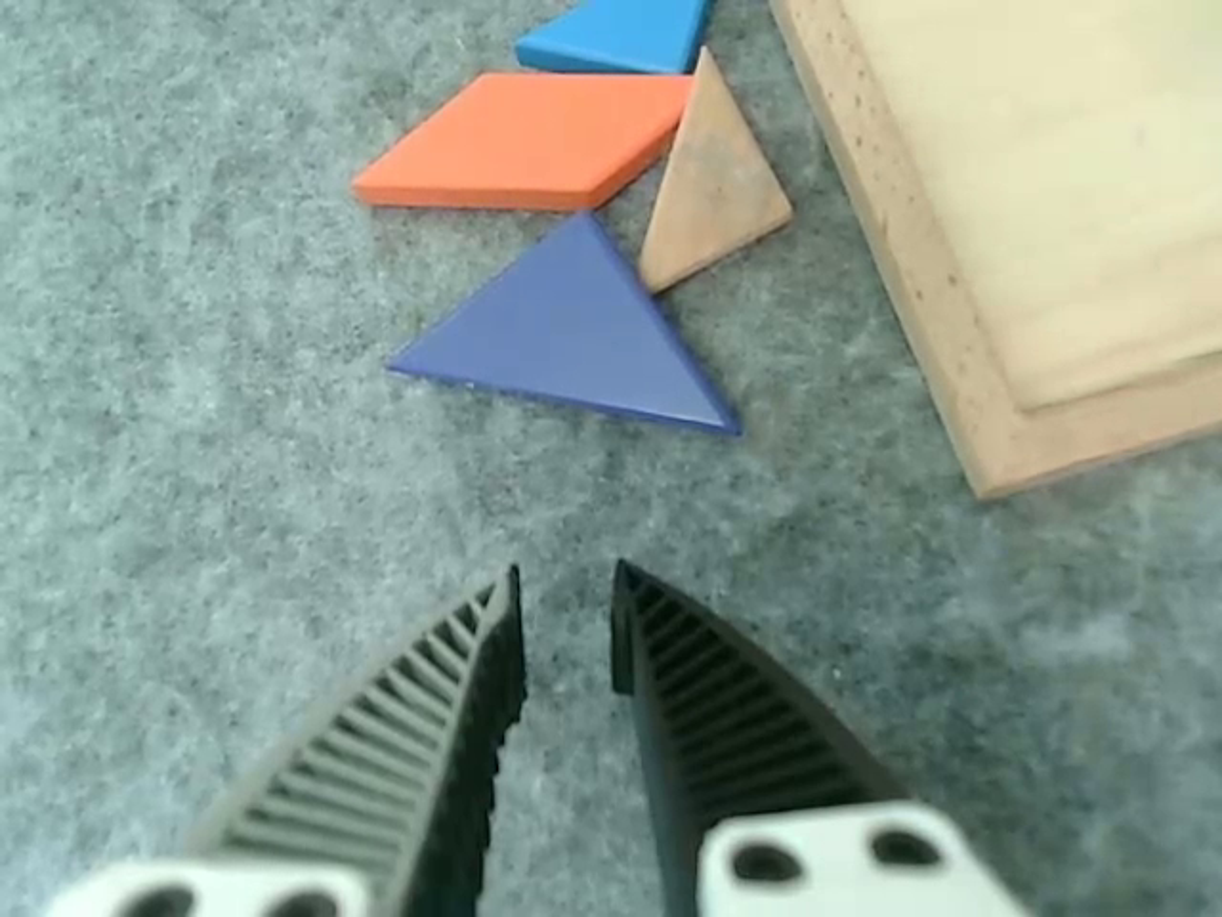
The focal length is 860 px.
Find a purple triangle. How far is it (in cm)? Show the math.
Pixel: (575, 335)
Opposite edges: (563, 403), (597, 223)
Size in pixels = sqrt((597 - 563)**2 + (403 - 223)**2) = 183 px
Real size ~ 3.3 cm
Distance = focal length * real size / size in pixels = 860 * 3.3 / 183 = 15.5 cm
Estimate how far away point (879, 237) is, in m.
0.15
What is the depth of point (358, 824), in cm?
8.1
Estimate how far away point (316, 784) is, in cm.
8.6
